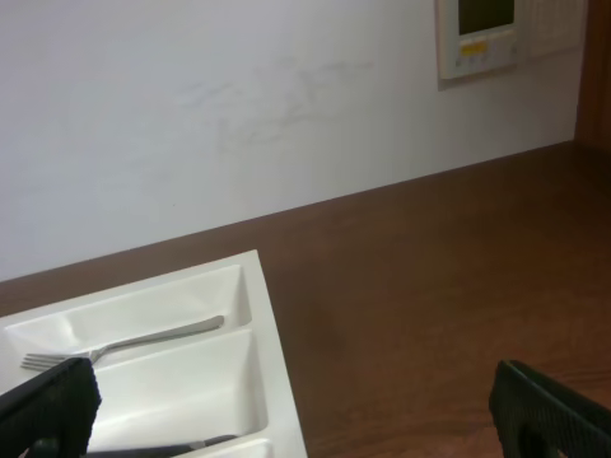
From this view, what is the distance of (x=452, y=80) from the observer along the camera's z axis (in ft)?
1.977

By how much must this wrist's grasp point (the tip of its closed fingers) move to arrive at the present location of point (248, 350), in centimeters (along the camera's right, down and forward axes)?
(-4.1, 6.1, 22.9)

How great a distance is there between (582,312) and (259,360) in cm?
26.6

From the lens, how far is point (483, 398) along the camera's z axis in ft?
0.951

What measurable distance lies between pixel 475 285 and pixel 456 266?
3.6 cm

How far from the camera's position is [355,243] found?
51.1 cm

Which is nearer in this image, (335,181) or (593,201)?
(593,201)

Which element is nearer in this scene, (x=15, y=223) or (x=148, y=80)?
(x=148, y=80)

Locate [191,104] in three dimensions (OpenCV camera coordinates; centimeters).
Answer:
(-15.3, -16.6, 54.6)

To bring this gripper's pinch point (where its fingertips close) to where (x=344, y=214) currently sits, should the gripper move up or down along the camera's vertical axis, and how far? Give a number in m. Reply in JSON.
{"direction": "up", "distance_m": 0.055}

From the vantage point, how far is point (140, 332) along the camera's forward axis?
41.8 cm

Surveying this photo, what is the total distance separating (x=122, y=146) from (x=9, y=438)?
1.788 ft

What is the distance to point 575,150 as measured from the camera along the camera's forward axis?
0.644 meters

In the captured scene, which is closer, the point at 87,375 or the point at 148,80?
the point at 87,375

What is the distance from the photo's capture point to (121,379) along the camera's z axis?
1.037 feet

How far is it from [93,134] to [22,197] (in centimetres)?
13.8

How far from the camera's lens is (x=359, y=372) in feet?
1.077

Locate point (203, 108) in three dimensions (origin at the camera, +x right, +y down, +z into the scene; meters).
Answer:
(-0.139, -0.162, 0.551)

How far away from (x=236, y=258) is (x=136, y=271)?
0.199m

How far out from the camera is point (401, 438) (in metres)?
0.273

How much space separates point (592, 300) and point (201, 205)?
0.478 m

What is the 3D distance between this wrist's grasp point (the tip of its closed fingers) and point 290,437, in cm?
16.0

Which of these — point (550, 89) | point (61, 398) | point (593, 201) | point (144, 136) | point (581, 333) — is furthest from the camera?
point (550, 89)

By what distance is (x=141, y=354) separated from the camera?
0.317m

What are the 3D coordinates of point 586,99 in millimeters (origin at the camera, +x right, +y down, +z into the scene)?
(428, -197, 641)

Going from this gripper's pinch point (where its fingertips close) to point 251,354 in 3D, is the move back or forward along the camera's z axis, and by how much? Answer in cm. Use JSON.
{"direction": "forward", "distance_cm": 22.7}

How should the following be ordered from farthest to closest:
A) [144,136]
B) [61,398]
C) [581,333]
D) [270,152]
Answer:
1. [270,152]
2. [144,136]
3. [581,333]
4. [61,398]
